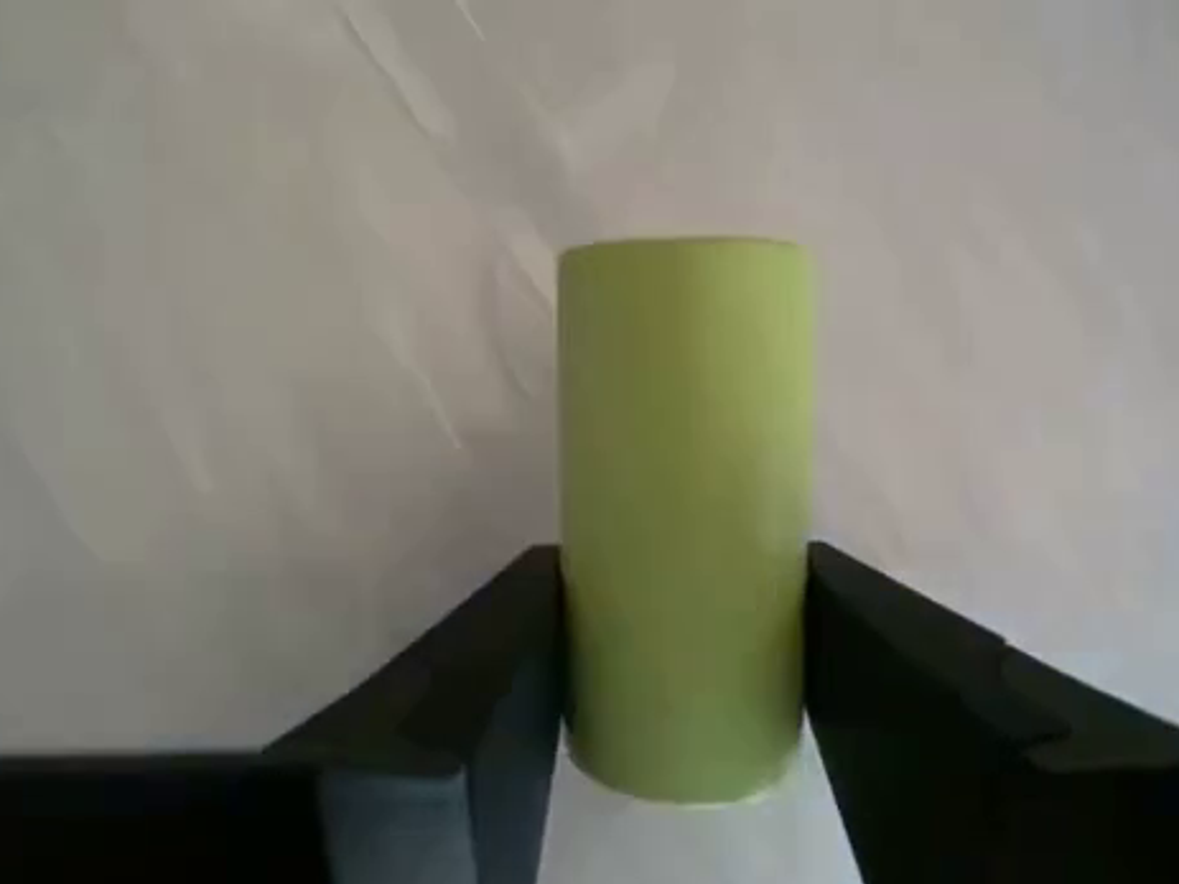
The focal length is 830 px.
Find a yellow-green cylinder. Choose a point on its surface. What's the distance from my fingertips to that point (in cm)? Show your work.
Where the fingertips would meet: at (668, 598), depth ≈ 10.9 cm
Yellow-green cylinder: at (686, 309), depth ≈ 8.7 cm
Ahead = object depth − fingertip depth = 8.7 − 10.9 = -2.2 cm
Right of the fingertips ≈ 0.0 cm
Down from the fingertips ≈ -3.4 cm
Straight-line distance = √(ahead² + right² + down²) = √((-2.2)² + 0.0² + (-3.4)²) = 4.0 cm
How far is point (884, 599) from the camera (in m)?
0.086
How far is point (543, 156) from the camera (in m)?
0.133
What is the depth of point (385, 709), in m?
0.065
